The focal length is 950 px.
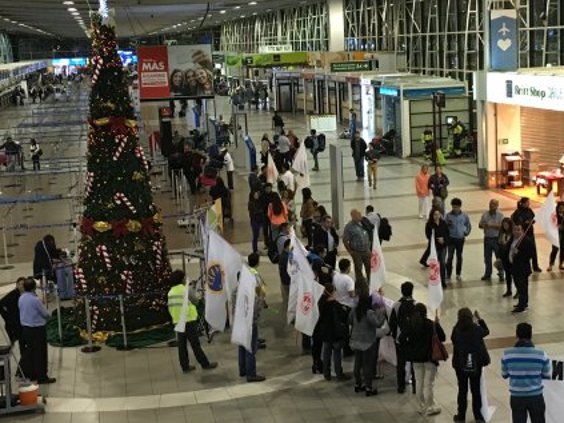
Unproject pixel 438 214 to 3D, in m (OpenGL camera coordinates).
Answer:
(2.40, -0.04, -14.46)

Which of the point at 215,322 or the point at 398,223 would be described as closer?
the point at 215,322

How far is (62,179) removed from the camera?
31451 millimetres

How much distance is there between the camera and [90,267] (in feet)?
43.2

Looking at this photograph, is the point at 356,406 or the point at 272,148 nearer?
the point at 356,406

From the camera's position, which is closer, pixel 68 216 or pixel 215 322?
pixel 215 322

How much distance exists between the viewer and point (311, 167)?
30.7 m

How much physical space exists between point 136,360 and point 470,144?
2121 cm

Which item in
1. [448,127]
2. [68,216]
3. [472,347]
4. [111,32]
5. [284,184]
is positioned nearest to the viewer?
[472,347]

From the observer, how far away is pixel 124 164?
13.2 metres

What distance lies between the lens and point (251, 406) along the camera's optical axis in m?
10.3

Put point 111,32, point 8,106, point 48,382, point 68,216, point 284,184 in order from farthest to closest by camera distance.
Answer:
point 8,106 > point 68,216 > point 284,184 > point 111,32 > point 48,382

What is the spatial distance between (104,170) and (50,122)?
2676 centimetres

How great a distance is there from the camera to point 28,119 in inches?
1761

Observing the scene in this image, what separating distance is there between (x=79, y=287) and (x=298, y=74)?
36916 millimetres

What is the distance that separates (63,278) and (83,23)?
63.4 m

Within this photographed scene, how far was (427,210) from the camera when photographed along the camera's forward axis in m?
20.6

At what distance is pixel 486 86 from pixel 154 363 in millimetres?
15082

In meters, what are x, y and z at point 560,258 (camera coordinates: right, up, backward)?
(4.59, -0.77, -15.44)

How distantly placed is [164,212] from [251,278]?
1318 centimetres

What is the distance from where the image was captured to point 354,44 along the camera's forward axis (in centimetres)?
5416

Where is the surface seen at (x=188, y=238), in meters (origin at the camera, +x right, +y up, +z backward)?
(-1.96, -0.56, -20.08)

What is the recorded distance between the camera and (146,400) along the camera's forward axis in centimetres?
1067
